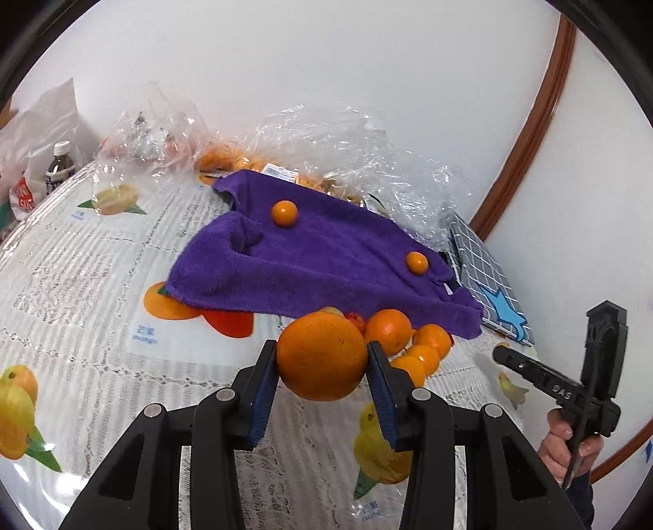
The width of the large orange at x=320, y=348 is 4 cm.
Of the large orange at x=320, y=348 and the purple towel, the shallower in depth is the large orange.
